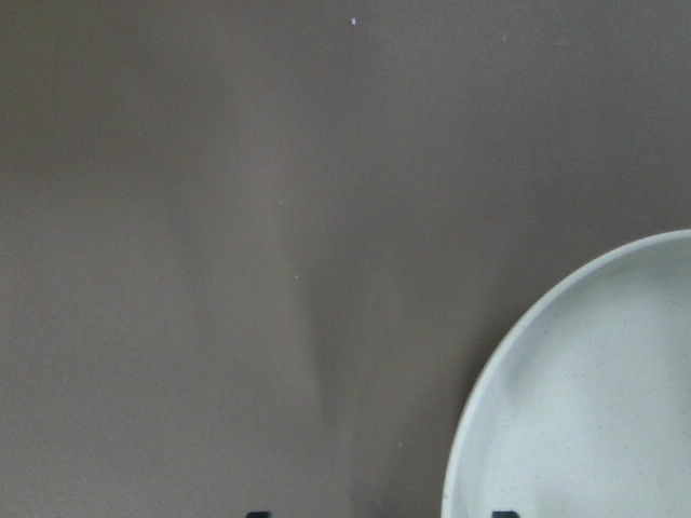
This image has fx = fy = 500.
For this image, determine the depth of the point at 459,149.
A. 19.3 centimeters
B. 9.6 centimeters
A

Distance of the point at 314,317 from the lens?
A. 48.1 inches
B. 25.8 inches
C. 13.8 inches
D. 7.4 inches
D

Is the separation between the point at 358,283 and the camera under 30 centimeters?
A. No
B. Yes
B

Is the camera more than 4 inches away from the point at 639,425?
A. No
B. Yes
B

